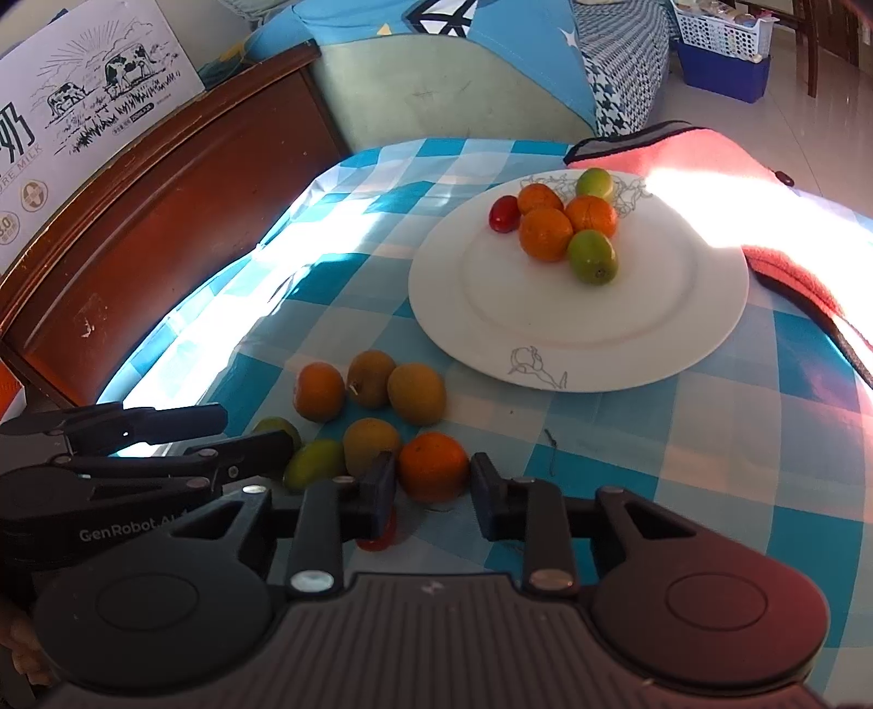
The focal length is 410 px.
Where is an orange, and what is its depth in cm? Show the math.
Pixel: (431, 463)
Edge pixels: (433, 431), (433, 503)
Span in pixels = 503 - 431 = 72 px
Physical span: about 2.6 cm
Depth = focal length * physical span / span in pixels = 410 * 2.6 / 72 = 14.8 cm
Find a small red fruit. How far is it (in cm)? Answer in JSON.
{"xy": [504, 215], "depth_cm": 25.7}
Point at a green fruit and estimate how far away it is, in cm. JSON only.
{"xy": [592, 257], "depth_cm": 19.7}
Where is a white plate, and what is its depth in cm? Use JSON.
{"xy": [513, 316], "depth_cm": 21.5}
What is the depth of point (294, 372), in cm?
25.3
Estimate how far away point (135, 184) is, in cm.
27.0
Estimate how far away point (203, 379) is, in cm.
28.7
